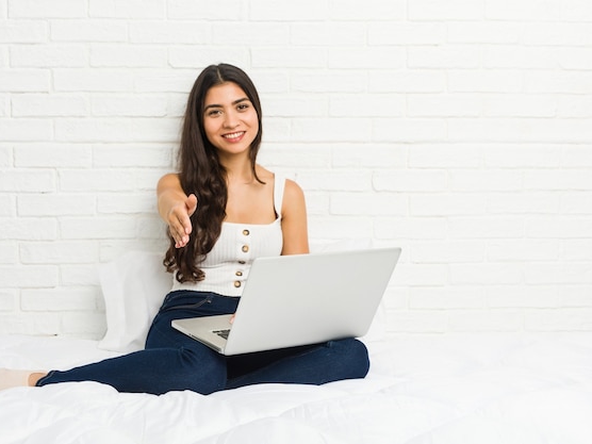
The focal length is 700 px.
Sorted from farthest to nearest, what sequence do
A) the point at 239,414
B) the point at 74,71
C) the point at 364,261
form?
the point at 74,71
the point at 364,261
the point at 239,414

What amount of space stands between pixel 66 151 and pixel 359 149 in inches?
37.2

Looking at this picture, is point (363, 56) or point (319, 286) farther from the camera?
point (363, 56)

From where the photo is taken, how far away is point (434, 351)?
1.91 meters

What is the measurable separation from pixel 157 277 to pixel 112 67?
683 mm

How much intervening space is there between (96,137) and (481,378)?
4.56ft

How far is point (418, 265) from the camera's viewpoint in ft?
7.70

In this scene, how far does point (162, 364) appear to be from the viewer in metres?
1.58

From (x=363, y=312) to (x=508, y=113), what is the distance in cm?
103

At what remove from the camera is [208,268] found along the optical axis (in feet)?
6.71

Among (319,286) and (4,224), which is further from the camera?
(4,224)

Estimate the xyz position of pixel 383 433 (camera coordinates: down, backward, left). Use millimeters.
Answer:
(365, -1203, -151)

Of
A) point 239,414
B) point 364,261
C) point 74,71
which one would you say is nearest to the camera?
point 239,414

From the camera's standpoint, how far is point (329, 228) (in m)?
2.31

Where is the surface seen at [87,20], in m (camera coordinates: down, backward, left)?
(-0.63, -2.19, 0.66)

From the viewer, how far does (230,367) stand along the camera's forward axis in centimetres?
176

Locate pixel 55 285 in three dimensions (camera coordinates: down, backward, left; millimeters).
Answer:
(209, -2268, 784)

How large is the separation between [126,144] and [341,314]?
1009mm

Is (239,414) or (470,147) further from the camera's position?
(470,147)

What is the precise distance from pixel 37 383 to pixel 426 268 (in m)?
1.31

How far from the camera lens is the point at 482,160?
91.4 inches

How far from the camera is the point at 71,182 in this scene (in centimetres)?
224

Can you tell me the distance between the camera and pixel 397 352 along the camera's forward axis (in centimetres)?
191
